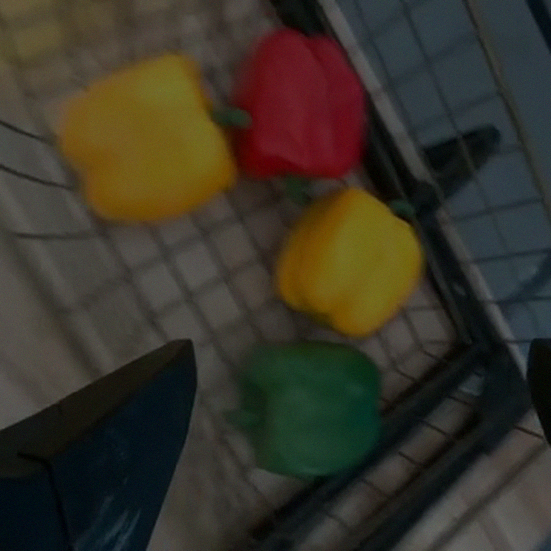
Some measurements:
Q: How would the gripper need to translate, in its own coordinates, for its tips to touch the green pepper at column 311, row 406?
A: Left: 1.4 cm, down: 9.6 cm and forward: 12.1 cm
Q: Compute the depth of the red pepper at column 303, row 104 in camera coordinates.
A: 25.6 cm
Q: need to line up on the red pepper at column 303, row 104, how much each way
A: Left: 1.9 cm and up: 5.0 cm
